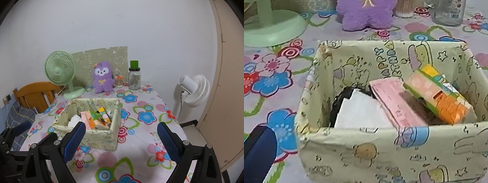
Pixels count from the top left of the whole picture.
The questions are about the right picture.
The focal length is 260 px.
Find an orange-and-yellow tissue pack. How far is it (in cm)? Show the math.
Pixel: (436, 97)
Edge pixels: (427, 108), (450, 84)
Apparent size = sqrt((450 - 427)**2 + (108 - 84)**2) = 33 px
True size ~ 3.2 cm
Distance = focal length * true size / apparent size = 260 * 3.2 / 33 = 25.2 cm
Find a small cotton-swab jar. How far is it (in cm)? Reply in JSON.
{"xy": [405, 2], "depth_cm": 63.5}
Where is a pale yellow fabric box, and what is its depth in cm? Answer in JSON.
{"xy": [401, 152], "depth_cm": 21.3}
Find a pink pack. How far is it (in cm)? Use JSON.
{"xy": [397, 110], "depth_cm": 26.4}
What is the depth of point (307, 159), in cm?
21.2
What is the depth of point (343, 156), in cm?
20.9
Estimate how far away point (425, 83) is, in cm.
24.9
